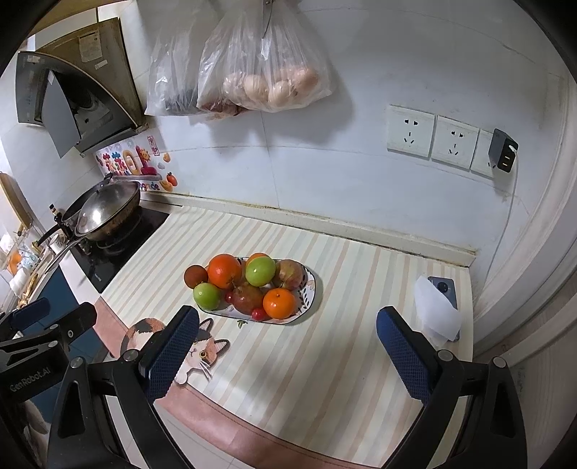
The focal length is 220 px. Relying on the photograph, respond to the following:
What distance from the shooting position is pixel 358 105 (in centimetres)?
32.7

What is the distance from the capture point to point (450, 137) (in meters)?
0.279

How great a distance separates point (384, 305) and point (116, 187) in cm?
91.2

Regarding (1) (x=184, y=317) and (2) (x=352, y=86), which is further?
(2) (x=352, y=86)

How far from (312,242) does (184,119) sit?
489mm

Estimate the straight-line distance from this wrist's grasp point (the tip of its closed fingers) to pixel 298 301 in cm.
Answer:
32.2

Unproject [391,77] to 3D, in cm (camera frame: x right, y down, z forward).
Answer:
(17.4, -27.8, 25.9)

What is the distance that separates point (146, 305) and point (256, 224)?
0.384 metres

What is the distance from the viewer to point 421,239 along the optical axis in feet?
1.527

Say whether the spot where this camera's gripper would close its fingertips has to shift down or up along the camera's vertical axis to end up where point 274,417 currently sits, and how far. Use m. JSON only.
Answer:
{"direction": "down", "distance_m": 0.254}

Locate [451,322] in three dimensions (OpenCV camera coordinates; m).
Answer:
(0.316, 0.149, 0.321)

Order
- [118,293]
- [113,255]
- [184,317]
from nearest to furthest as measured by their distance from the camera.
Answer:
[184,317]
[118,293]
[113,255]

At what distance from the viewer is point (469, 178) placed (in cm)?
31.0

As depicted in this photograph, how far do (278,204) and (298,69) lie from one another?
0.373 metres

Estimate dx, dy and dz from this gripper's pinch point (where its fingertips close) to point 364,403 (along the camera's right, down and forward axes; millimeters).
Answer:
(130, 231, 159)

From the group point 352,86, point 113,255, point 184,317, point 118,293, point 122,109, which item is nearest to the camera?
point 184,317

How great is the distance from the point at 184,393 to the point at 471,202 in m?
0.691

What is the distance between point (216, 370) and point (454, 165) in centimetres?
59.5

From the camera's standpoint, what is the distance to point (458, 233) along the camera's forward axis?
0.403m

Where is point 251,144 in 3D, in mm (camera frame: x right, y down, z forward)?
(-85, -239, 489)

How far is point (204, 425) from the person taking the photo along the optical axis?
281 millimetres

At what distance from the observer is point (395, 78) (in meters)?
0.258

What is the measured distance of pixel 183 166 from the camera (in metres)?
0.644

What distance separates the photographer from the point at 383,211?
471 millimetres

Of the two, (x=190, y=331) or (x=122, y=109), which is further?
(x=122, y=109)

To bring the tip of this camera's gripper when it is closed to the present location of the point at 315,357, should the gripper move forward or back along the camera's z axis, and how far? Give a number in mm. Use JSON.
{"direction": "forward", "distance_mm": 236}

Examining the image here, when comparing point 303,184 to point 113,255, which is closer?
point 303,184
